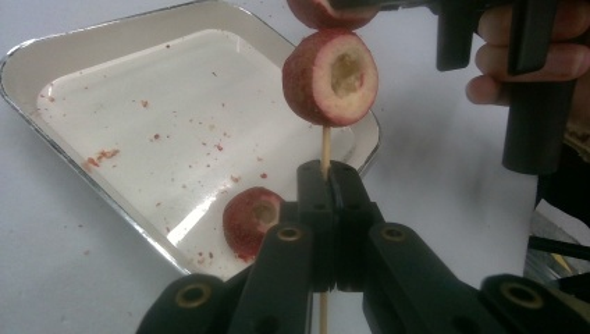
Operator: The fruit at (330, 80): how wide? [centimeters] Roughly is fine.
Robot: I'd say 3 cm.
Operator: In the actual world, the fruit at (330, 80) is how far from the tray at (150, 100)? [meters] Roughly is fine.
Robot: 0.12 m
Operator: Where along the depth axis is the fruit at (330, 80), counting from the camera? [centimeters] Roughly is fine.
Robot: Depth: 8 cm.
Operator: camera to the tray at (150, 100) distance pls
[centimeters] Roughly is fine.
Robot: The depth is 16 cm.
